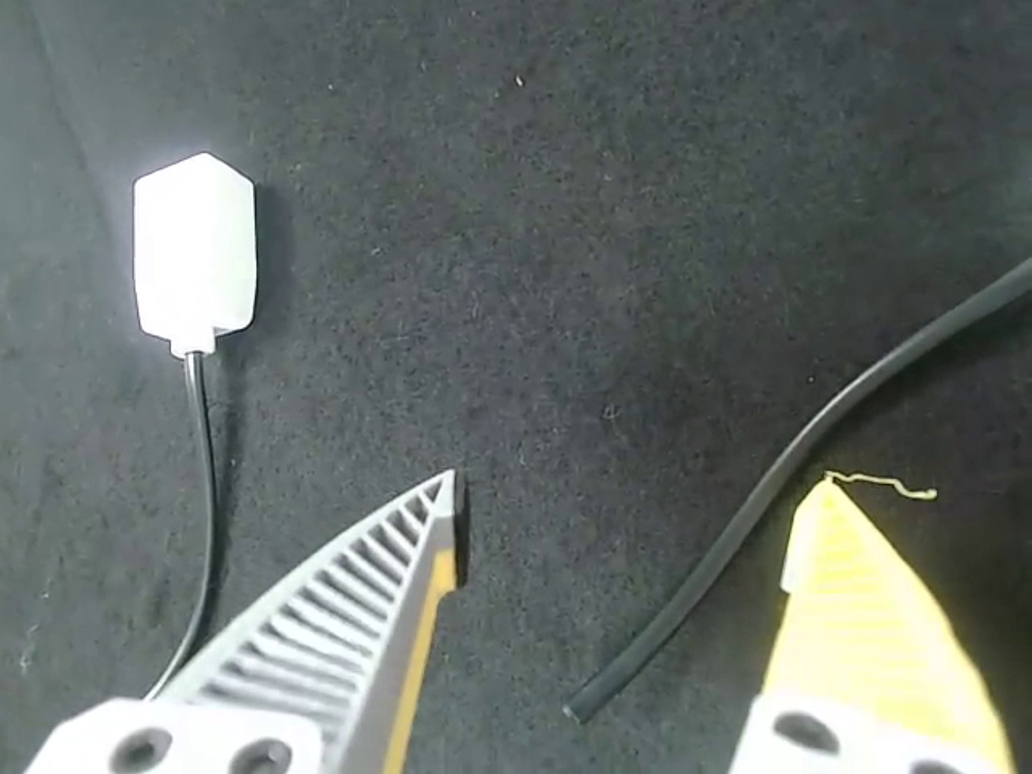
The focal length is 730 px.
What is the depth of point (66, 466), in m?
0.311
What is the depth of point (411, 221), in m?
0.246
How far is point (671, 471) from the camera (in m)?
0.182
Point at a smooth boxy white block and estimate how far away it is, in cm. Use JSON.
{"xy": [195, 262], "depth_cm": 25.8}
